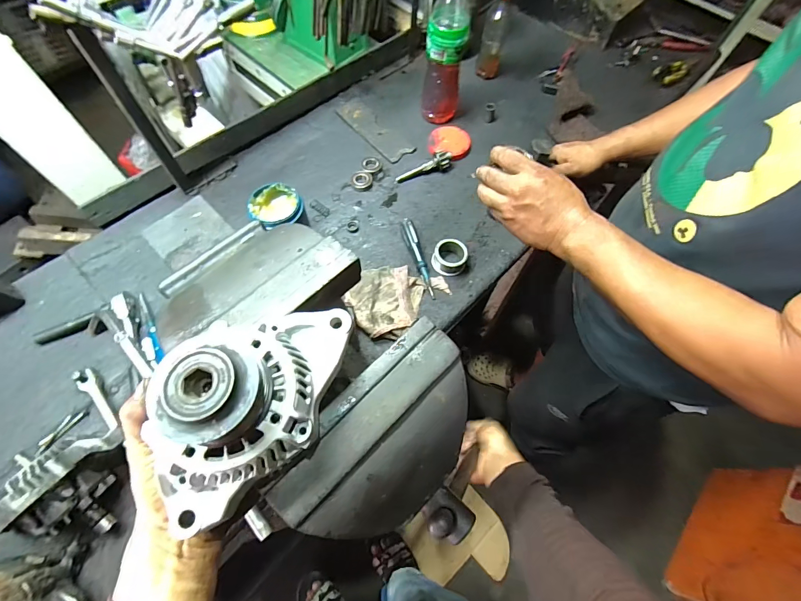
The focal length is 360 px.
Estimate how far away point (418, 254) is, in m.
0.665
